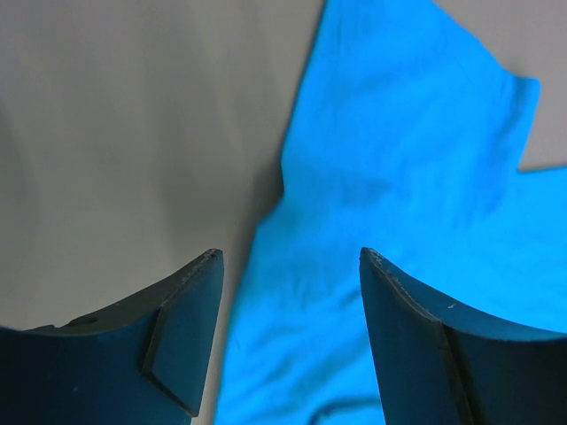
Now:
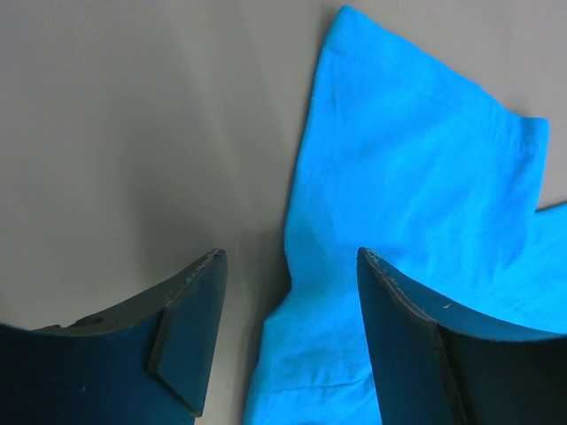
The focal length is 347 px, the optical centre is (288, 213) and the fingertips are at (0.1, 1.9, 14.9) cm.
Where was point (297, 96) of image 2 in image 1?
[304, 31]
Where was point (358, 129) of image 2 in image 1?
[358, 69]
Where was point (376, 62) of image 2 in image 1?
[383, 6]
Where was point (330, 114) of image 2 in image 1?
[332, 53]
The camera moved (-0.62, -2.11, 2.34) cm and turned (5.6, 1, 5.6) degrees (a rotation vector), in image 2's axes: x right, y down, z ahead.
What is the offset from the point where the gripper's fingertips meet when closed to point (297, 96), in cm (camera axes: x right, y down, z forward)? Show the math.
Same point in image 1: (304, 31)
Lens distortion: small, but there's too little parallax to triangulate reliably
Estimated depth ≈ 15.3 cm
Right of the camera = (x − centre x) × depth / focal length = (297 − 288) × 15.3 / 347 = 0.4 cm
Down from the camera = (y − centre y) × depth / focal length = (96 − 213) × 15.3 / 347 = -5.2 cm
Offset = (right, down, depth) − fingertips = (0.4, -5.2, 15.3) − (0.1, 1.9, 14.9) = (0.3, -7.1, 0.4) cm
Between the fingers? no
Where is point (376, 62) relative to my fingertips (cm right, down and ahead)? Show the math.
Same point in image 1: (383, 6)
Lens distortion: small
Without the rotation = (383, 6) rotated by (-5.6, -1, -5.6) degrees = (354, 43)
Disparity in x = 354 − 376 = -22 px
Pixels from centre = 354 − 288 = 66 px
Depth = (focal length × move right − pixels from centre × move ahead) / disparity = (347 × (-0.62) − 66 × 2.34) / (-22) = (-215.14 − 154.44) / (-22) = -369.58 / (-22) = 16.8 cm
Right of the camera = (x − centre x) × depth / focal length = (376 − 288) × 16.8 / 347 = 4.3 cm
Down from the camera = (y − centre y) × depth / focal length = (62 − 213) × 16.8 / 347 = -7.3 cm
Offset = (right, down, depth) − fingertips = (4.3, -7.3, 16.8) − (0.1, 1.9, 14.9) = (4.2, -9.2, 1.9) cm
Between the fingers? no
